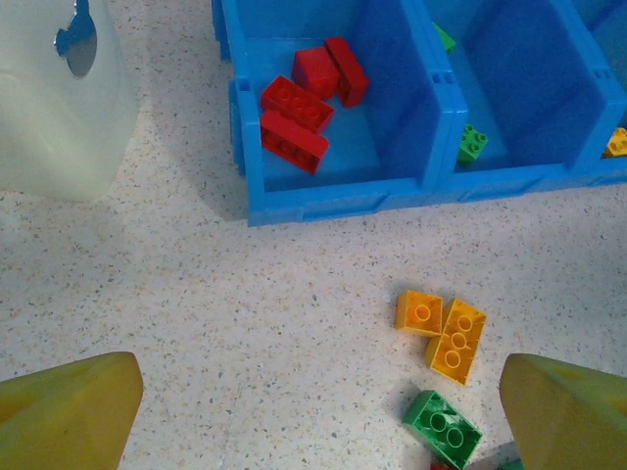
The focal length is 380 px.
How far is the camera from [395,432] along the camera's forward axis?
29.3 cm

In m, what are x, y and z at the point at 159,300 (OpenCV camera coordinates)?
(-0.121, 0.051, 0.298)

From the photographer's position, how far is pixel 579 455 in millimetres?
67

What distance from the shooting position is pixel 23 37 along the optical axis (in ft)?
0.61

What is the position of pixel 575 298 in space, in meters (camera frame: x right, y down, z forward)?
(0.253, 0.062, 0.365)

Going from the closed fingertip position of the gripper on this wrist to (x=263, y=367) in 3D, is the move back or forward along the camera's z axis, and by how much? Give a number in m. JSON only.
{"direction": "forward", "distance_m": 0.200}

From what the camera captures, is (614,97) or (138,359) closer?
(138,359)

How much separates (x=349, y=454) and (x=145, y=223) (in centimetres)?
24.3

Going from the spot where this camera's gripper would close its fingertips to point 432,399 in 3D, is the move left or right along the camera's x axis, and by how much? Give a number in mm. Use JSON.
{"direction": "right", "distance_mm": 91}

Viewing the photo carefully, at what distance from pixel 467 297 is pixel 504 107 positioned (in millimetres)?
219

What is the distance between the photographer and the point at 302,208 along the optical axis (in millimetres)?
289

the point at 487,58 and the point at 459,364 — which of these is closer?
the point at 459,364

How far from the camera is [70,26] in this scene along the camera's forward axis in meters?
0.22

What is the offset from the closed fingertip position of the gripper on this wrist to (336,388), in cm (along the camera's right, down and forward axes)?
(1.7, 8.6, 20.4)

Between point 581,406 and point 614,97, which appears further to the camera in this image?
point 614,97

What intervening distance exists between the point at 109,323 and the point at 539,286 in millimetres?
379

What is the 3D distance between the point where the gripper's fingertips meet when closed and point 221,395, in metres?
0.22

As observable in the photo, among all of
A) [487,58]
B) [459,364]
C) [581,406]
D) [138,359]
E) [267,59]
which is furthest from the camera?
[487,58]

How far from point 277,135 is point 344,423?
0.791 feet

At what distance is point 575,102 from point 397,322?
25.4 centimetres

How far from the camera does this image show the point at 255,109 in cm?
24.4

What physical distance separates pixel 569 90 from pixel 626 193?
0.560ft

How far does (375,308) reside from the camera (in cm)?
32.6

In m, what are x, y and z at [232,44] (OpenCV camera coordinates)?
(-0.056, -0.131, 0.260)

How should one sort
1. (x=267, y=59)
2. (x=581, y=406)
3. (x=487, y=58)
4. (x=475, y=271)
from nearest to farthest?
(x=581, y=406) < (x=475, y=271) < (x=267, y=59) < (x=487, y=58)

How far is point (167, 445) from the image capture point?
0.865 feet

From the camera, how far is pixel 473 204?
383 millimetres
